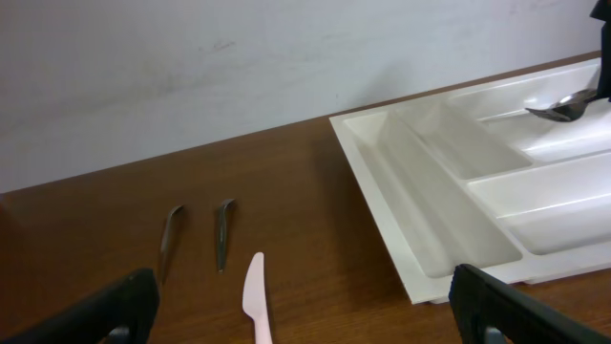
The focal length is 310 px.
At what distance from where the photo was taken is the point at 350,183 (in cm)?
41.6

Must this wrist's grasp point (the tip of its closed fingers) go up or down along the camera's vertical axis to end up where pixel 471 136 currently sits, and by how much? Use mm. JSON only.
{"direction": "up", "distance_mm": 81}

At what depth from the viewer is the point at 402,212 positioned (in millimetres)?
354

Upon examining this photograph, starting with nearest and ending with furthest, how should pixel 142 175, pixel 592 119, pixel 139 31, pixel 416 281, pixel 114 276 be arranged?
pixel 416 281, pixel 114 276, pixel 592 119, pixel 139 31, pixel 142 175

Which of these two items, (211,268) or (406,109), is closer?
(211,268)

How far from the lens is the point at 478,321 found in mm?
82

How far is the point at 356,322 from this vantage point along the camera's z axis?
0.839 ft

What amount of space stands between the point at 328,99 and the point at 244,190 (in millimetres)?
265

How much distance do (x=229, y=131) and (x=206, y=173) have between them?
123 mm

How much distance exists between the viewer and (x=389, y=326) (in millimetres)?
248

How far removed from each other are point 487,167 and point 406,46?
31.4 centimetres

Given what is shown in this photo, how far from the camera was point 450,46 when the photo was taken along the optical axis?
59.0 centimetres

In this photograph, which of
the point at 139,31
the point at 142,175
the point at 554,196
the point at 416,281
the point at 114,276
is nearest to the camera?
the point at 416,281

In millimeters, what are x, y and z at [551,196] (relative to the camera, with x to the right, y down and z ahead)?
(247, 24, 310)

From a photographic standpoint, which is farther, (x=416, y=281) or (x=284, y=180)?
(x=284, y=180)

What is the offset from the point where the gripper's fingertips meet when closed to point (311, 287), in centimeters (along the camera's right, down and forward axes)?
(0.6, 7.4, 19.7)

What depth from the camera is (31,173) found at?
0.578 metres

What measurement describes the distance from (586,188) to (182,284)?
0.425m

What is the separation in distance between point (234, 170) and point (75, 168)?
13.21 inches

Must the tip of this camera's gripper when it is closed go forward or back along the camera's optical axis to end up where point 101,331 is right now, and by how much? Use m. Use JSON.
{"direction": "back", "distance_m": 0.025}

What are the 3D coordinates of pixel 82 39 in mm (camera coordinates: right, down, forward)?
(-356, -211, 486)

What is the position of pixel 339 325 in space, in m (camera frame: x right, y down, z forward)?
(0.027, 0.126, 0.256)

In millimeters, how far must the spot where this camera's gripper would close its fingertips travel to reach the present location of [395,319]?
193

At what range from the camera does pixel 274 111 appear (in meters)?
0.598

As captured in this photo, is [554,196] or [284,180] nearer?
[554,196]

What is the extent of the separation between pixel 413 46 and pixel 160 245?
1.774ft

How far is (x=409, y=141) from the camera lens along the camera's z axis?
15.84 inches
